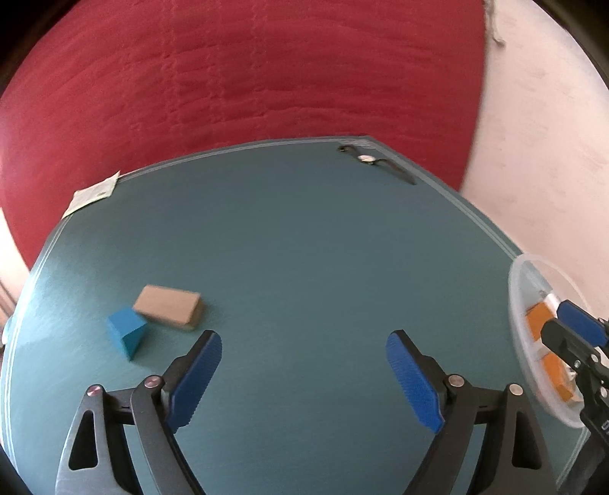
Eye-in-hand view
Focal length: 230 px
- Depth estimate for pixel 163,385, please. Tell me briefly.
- Approximately 6.4 cm.
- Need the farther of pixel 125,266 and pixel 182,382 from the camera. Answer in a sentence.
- Pixel 125,266 is more distant.
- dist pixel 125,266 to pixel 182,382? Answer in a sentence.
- I get 20.6 cm.
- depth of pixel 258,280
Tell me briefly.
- 19.7 cm, roughly.
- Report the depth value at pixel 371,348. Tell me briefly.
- 15.6 cm from the camera.
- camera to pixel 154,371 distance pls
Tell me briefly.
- 13.1 cm from the camera.
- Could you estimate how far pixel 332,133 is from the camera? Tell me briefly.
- Close to 52.1 cm.
